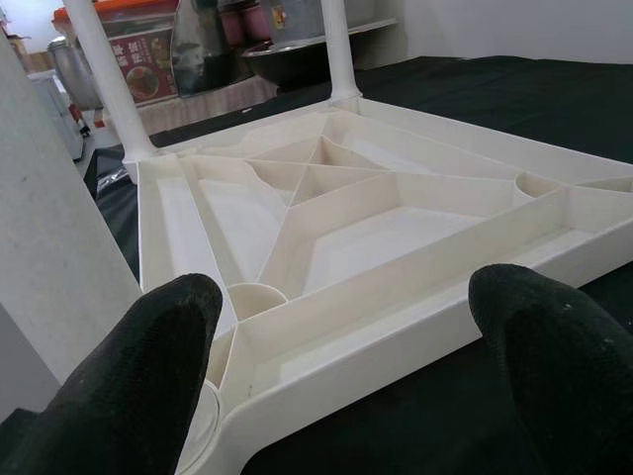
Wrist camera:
The camera is separated from the spot at (500, 265) by 10 cm.
Comparing how far the spot at (390, 405) and the spot at (253, 44) are from the camera, the farther is the spot at (253, 44).
The z-distance from the camera to the spot at (596, 371) is 6 cm.
The distance of the spot at (390, 405) from the spot at (308, 203) is about 16 cm.
Relative to the camera, the spot at (589, 397) sits at a depth of 6 cm.
Seen from the camera, the spot at (308, 203) lies at a depth of 29 cm.
By my estimate, the spot at (314, 341) is 19 cm from the camera.
From the spot at (596, 371) to the spot at (314, 341) it is 14 cm.
